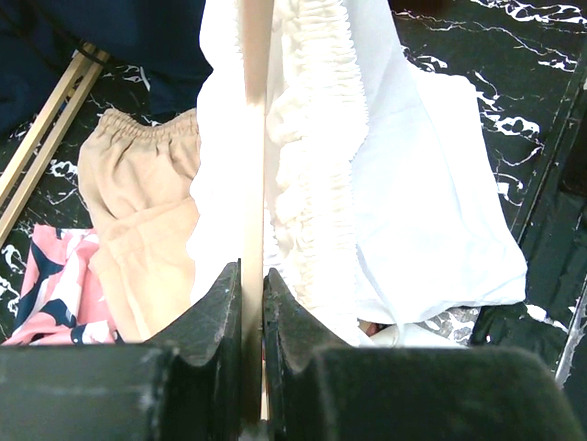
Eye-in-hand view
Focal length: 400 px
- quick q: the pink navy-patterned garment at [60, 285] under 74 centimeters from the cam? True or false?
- true
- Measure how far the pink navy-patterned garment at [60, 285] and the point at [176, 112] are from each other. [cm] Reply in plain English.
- They're about 25.3 centimeters apart.
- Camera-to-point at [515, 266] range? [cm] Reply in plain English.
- That's 39.7 centimeters.
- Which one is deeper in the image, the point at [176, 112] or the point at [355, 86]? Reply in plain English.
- I'd go with the point at [176, 112].
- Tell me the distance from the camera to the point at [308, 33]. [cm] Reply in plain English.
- Roughly 17.2 centimeters from the viewpoint.
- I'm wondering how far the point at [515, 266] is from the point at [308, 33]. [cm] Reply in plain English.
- It's about 32.9 centimeters.
